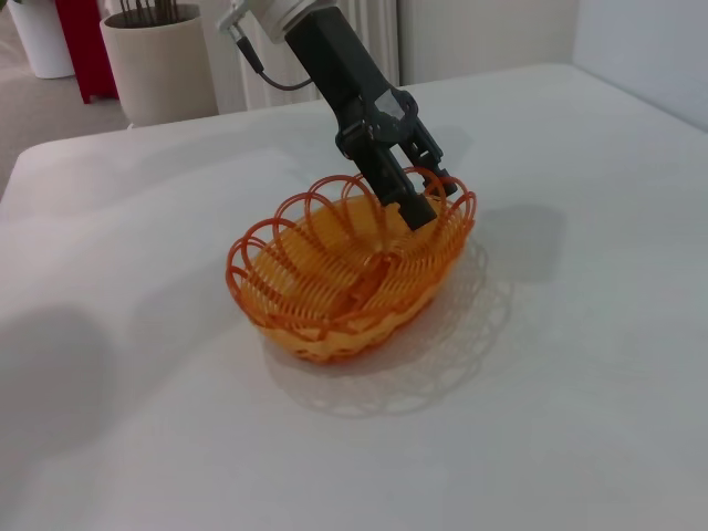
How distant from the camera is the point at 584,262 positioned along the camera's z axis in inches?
16.47

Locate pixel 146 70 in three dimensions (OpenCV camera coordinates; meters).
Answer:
(-0.532, -0.489, 1.675)

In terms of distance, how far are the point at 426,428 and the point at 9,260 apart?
0.331 metres

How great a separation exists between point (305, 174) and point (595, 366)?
0.302 meters

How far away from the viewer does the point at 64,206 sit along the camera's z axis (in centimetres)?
54.2

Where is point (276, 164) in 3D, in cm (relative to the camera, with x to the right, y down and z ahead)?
(-7.4, -8.9, 58.1)

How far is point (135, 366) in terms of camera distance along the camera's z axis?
1.204 ft

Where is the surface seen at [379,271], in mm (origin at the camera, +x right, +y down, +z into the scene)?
(12, 3, 413)

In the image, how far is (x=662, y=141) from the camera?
0.560 metres

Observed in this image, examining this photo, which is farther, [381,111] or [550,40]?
[550,40]

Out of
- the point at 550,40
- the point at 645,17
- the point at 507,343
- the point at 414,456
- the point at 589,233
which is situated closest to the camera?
the point at 414,456

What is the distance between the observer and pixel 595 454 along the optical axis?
29.4 centimetres

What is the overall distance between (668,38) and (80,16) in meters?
2.022

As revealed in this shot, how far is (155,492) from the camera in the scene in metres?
0.294

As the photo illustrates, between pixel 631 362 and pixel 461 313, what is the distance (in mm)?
92

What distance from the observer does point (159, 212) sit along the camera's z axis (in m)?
0.520

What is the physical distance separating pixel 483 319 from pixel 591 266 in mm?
86

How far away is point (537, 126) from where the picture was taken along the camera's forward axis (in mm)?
606

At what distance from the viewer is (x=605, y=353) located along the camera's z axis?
13.66 inches

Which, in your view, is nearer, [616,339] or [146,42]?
[616,339]

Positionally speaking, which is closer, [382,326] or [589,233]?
[382,326]

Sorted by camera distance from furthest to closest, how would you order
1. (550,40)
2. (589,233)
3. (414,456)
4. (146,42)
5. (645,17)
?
1. (146,42)
2. (550,40)
3. (645,17)
4. (589,233)
5. (414,456)

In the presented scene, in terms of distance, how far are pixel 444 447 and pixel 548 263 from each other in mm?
165
